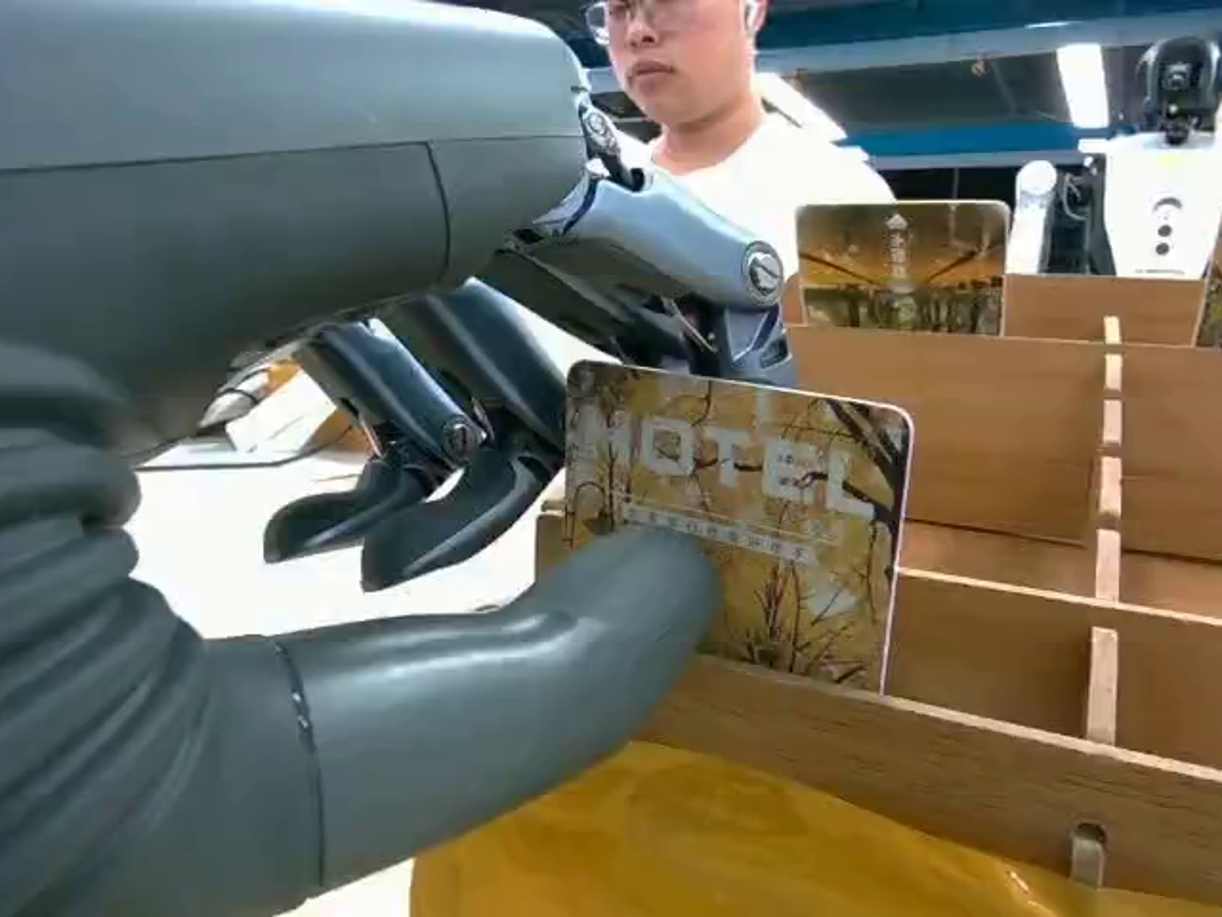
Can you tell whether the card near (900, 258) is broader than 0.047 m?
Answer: No
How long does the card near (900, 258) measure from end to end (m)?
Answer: 0.05 m
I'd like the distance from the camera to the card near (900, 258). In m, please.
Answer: 0.21 m
